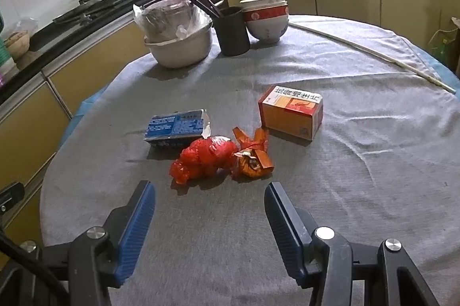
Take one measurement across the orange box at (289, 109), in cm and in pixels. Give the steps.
Physical size ≈ 6.6 cm
Opposite edges: (285, 134), (294, 88)
Apparent size = √((294 − 285)² + (134 − 88)²) = 47 px
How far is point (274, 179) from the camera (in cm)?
28.9
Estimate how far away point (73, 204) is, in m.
0.335
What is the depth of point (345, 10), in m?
1.213
